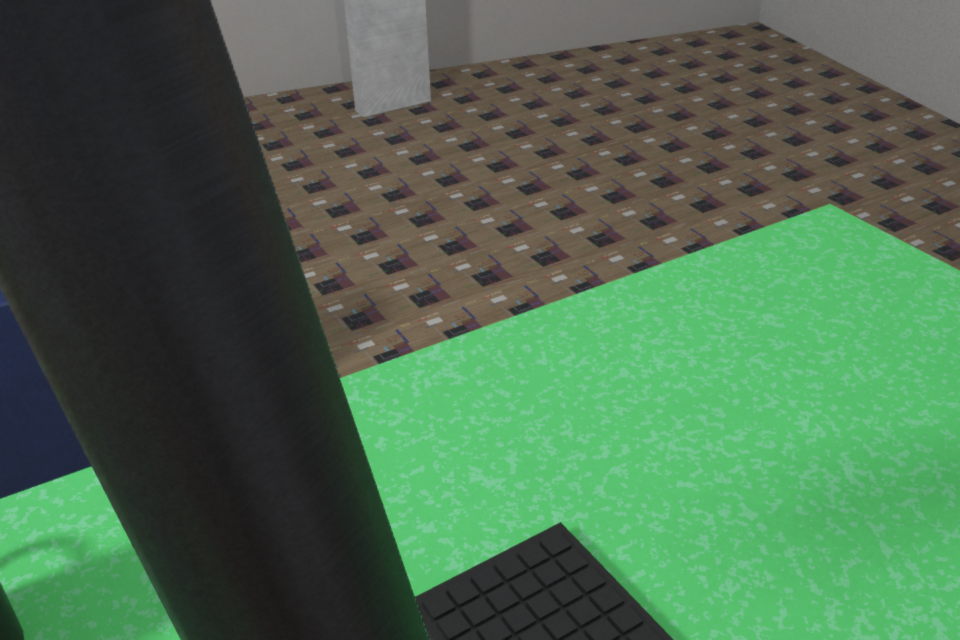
Tell me the distance between the camera and the surface at (240, 157). Tell me briefly.
18.2 centimetres from the camera.

Quick one: depth of the surface at (290, 204)? Tell me briefly.
Close to 269.8 centimetres.

Say the depth of the surface at (429, 100). Tell me briefly.
Approximately 329.8 centimetres.

